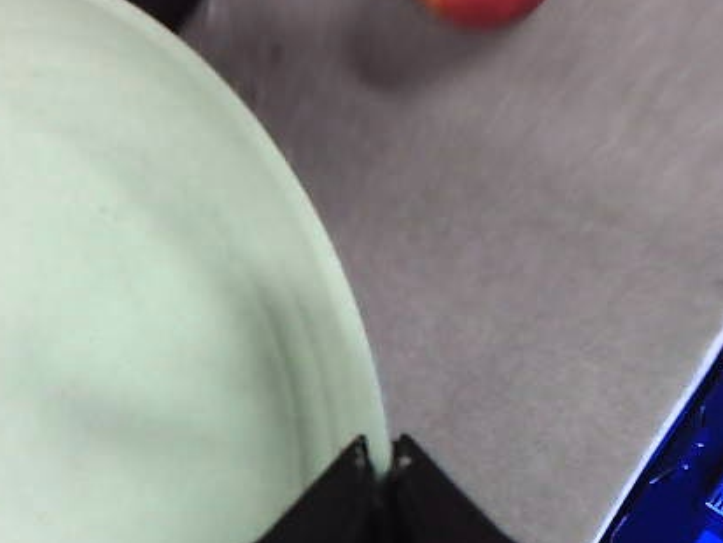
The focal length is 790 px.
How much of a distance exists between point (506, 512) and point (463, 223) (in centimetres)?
13.7

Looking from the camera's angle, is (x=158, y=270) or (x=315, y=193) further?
(x=315, y=193)

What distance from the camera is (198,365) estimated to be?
16.6cm

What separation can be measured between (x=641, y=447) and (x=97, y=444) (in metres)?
0.25

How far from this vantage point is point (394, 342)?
0.39m

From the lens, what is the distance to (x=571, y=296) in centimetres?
36.4

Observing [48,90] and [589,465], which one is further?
[589,465]

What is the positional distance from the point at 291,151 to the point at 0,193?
0.819 feet

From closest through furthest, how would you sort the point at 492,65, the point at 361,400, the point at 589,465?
the point at 361,400 → the point at 589,465 → the point at 492,65

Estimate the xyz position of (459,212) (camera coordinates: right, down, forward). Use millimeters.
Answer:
(48, -28, 386)

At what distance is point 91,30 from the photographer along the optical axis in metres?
0.15

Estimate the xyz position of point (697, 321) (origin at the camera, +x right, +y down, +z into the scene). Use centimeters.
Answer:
(14.7, 2.2, 34.5)

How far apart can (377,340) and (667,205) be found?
0.15 metres

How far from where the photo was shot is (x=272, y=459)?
0.16m

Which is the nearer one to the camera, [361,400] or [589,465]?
[361,400]

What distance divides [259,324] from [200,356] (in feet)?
0.05

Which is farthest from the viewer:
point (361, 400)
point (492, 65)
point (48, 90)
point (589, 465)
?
point (492, 65)

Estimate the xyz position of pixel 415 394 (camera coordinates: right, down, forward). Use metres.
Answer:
(0.026, 0.059, 0.377)

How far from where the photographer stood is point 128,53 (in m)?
0.15

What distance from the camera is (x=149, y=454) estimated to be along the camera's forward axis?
0.561 ft

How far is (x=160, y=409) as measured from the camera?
16.9 cm

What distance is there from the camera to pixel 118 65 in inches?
5.93

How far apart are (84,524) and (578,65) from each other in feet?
0.99
